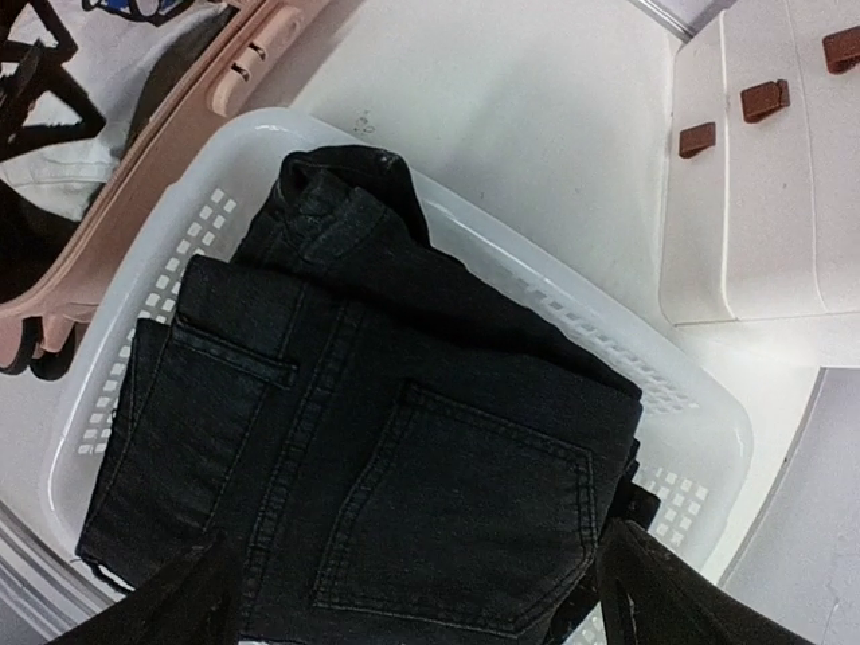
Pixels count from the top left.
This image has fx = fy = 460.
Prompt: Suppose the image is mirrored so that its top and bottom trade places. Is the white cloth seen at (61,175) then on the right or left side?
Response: Left

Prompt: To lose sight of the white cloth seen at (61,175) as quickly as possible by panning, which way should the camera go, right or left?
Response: Right

